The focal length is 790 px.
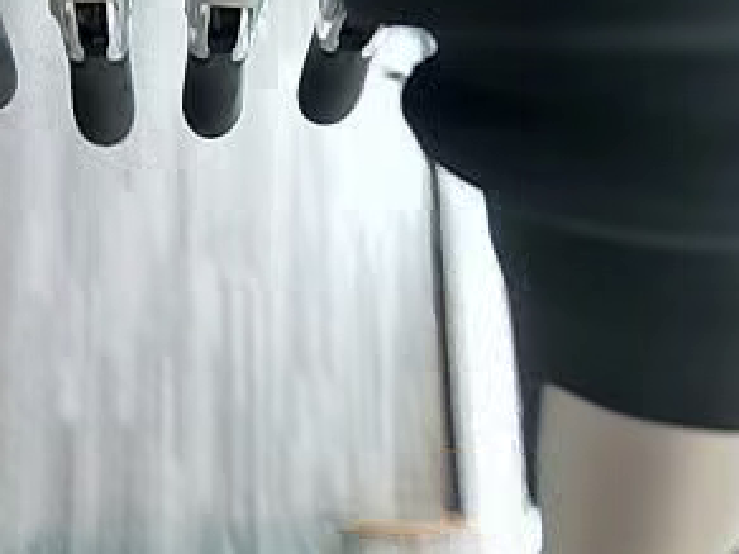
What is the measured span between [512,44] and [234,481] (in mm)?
1347

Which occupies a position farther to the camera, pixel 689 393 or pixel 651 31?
pixel 689 393

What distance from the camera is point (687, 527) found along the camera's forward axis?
0.315 ft

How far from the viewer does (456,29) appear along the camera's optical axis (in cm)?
7.1

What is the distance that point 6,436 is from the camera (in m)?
0.940

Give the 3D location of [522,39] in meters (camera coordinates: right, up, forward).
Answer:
(0.012, 0.019, 0.068)

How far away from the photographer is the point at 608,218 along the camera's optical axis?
76mm

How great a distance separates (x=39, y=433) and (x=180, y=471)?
293 mm

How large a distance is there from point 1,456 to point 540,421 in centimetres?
98.4

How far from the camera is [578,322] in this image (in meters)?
0.087

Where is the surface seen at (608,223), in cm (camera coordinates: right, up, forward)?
(2.1, 0.5, 7.6)

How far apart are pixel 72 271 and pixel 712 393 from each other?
107.8cm

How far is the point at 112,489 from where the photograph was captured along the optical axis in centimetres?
109.2

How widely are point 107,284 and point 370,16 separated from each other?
1.117 m

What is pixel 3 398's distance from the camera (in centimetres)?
94.1

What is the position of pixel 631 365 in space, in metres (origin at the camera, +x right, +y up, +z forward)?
(0.026, -0.009, 0.087)

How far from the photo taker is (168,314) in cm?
123.6

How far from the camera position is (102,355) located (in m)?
1.103

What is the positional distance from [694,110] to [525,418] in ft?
0.158
